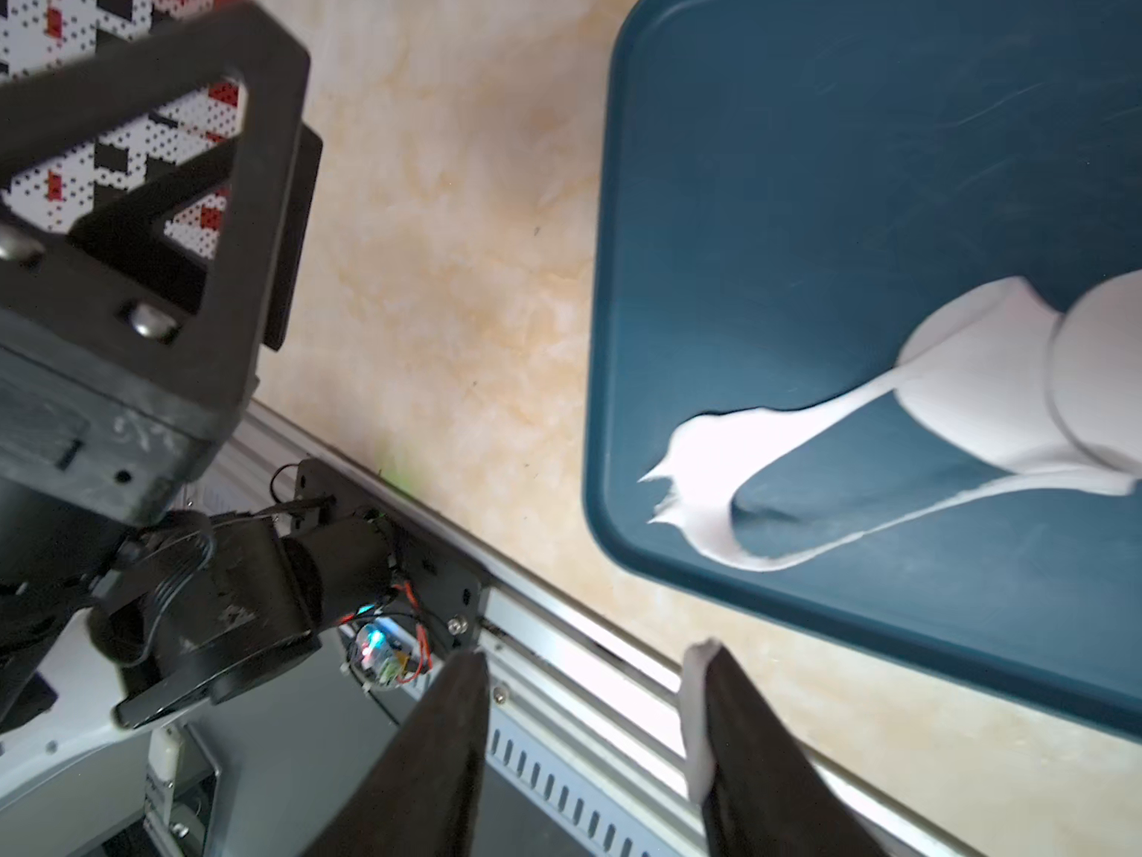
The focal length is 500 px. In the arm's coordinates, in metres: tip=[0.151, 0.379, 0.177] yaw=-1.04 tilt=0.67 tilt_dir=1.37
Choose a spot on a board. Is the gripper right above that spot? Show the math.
Board: at (868, 118)
Spot straight below the gripper: (759, 509)
Gap right in the image ≈ 0.041 m
Gap up in the image ≈ 0.156 m
Image right, in the arm's axes = (cos(yaw), sin(yaw)) = (cos(-1.04), sin(-1.04)) = (0.506, -0.862)
Image up, in the arm's axes = (-sin(yaw), cos(yaw)) = (0.862, 0.506)
Move = gap right × image right + gap up × image up = 0.041 × (0.506, -0.862) + 0.156 × (0.862, 0.506) = (0.155, 0.044) m
Goal = tip + move = (0.151, 0.379) + (0.155, 0.044) = (0.306, 0.423) m
Length of the move = √(0.155² + 0.044²) = 0.161 m
Lined up (within 0.02 m)? 0.161 ≥ 0.02, so no
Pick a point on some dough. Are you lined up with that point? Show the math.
Dough: at (713, 459)
Spot straight below the gripper: (759, 509)
Gap right in the image ≈ -0.021 m
Gap up in the image ≈ 0.021 m
Image right, in the arm's axes = (cos(yaw), sin(yaw)) = (cos(-1.04), sin(-1.04)) = (0.506, -0.862)
Image up, in the arm's axes = (-sin(yaw), cos(yaw)) = (0.862, 0.506)
Move = gap right × image right + gap up × image up = -0.021 × (0.506, -0.862) + 0.021 × (0.862, 0.506) = (0.007, 0.029) m
Goal = tip + move = (0.151, 0.379) + (0.007, 0.029) = (0.158, 0.408) m
Length of the move = √(0.007² + 0.029²) = 0.030 m
Lined up (within 0.02 m)? 0.030 ≥ 0.02, so no
